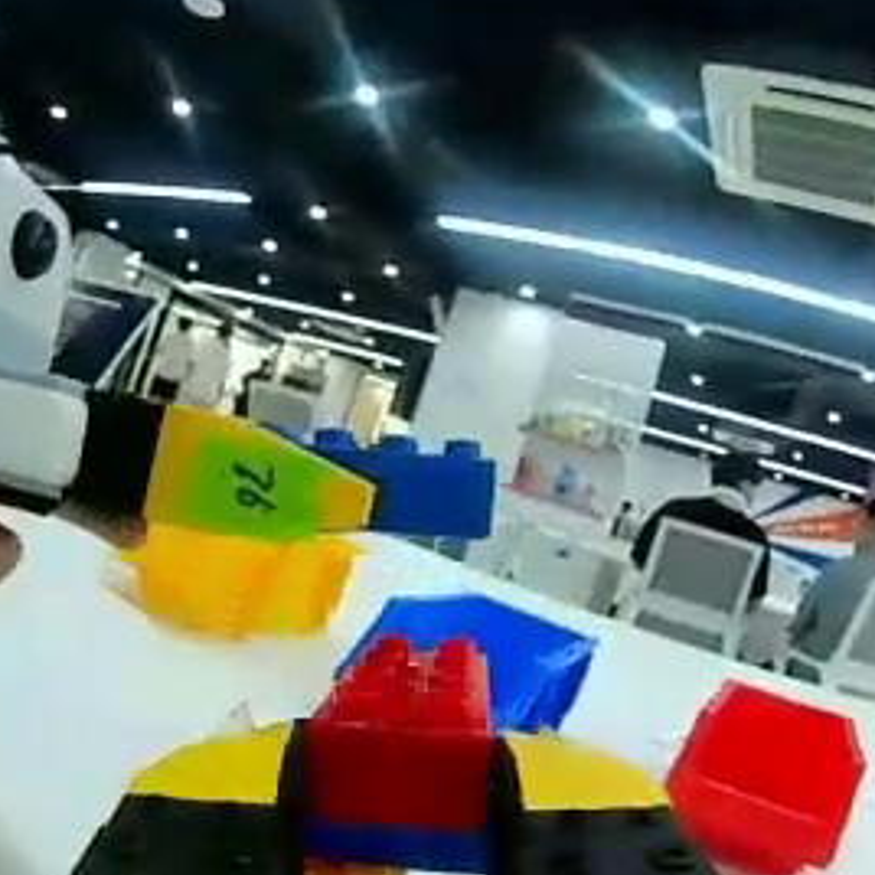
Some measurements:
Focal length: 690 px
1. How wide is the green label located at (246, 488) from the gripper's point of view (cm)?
1.9 cm, roughly.
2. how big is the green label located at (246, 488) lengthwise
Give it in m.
around 0.028 m
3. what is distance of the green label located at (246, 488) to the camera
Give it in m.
Its depth is about 0.143 m.
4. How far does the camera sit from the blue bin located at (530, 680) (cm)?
Roughly 36.8 cm from the viewpoint.
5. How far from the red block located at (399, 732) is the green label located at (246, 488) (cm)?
About 6.1 cm.
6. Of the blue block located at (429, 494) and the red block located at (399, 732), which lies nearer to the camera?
The red block sits closer.
